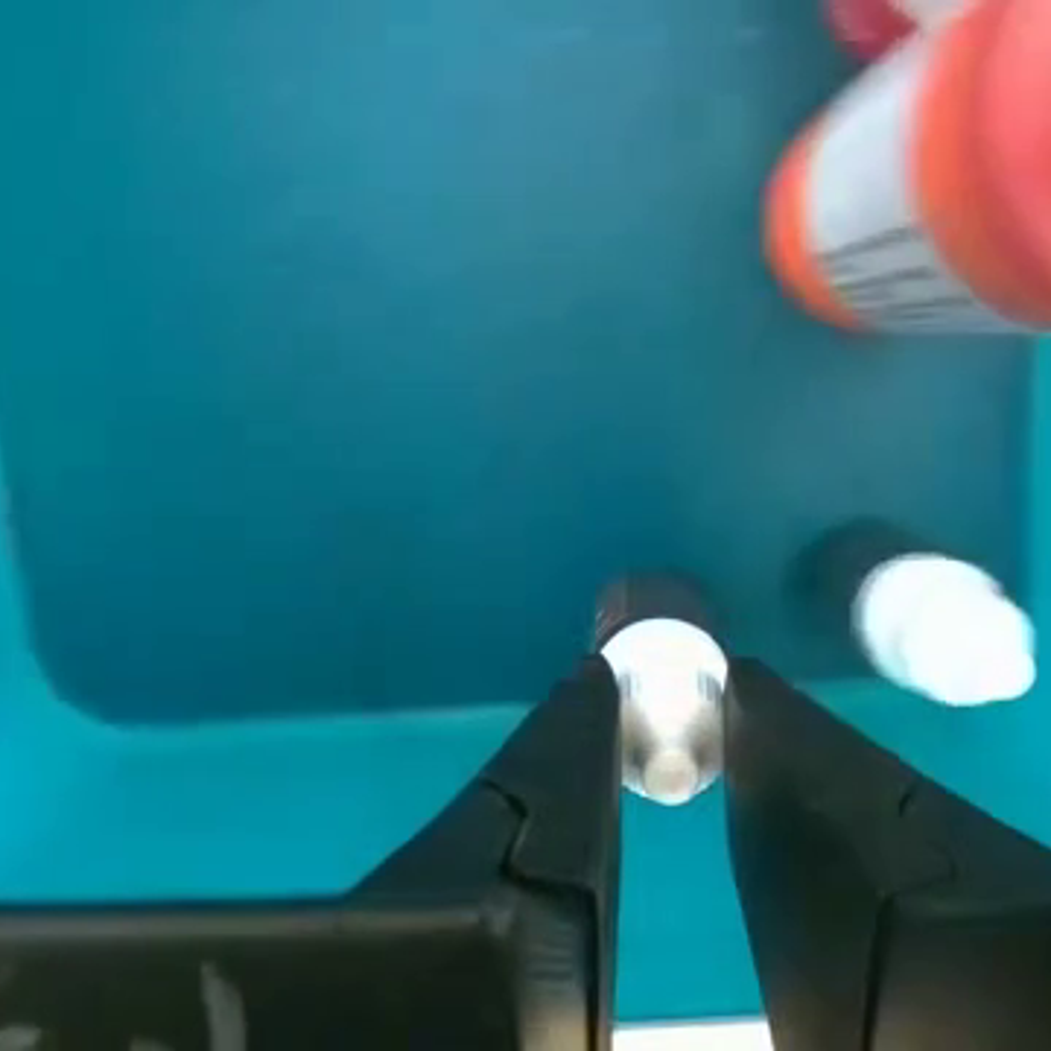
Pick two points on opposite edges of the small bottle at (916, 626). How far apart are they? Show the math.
Actual size ≈ 1.8 cm
Edges: (891, 678), (951, 555)
Apparent size = √((951 - 891)² + (678 - 555)²) = 137 px
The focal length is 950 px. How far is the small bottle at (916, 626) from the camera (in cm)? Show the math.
Depth = focal length × actual size / apparent size = 950 × 1.8 / 137 = 12.5 cm
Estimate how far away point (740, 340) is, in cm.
14.9
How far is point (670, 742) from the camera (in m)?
0.099
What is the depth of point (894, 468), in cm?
15.4
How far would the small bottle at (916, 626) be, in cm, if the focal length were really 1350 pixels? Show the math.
Depth = focal length × actual size / apparent size = 1350 × 1.8 / 137 = 17.7 cm
